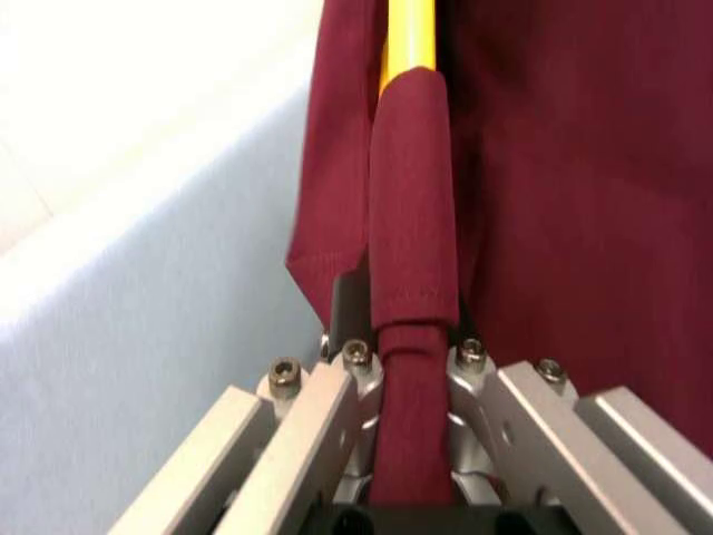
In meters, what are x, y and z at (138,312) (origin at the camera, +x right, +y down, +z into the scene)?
(-0.278, 0.042, 0.468)

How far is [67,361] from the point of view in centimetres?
41.5

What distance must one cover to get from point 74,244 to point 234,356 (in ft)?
0.825

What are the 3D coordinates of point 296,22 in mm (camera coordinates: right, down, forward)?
(-119, -403, 780)

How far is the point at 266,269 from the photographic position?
618mm

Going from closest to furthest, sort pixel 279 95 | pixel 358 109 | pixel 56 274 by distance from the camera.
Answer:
pixel 358 109 < pixel 56 274 < pixel 279 95

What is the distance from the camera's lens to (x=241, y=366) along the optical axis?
60.4 centimetres

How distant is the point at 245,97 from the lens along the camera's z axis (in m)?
0.576

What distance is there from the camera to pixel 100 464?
1.493ft

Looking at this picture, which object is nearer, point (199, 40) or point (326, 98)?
point (326, 98)

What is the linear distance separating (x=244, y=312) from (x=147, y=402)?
168 millimetres

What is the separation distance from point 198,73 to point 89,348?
38.7cm

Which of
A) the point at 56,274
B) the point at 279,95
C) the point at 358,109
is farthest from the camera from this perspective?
the point at 279,95

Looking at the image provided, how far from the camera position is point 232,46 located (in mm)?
670

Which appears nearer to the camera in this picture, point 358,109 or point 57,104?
point 358,109

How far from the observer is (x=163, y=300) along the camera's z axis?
19.33 inches

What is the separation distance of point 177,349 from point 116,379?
0.260 ft

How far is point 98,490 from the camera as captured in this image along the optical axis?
458 millimetres

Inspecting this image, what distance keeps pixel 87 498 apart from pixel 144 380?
12.0cm

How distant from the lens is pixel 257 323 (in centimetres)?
61.9

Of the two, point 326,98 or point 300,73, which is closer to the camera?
point 326,98

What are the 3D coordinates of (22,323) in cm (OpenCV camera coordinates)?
(-35.4, 4.4, 38.5)

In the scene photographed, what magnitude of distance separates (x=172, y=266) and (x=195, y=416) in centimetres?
18.0
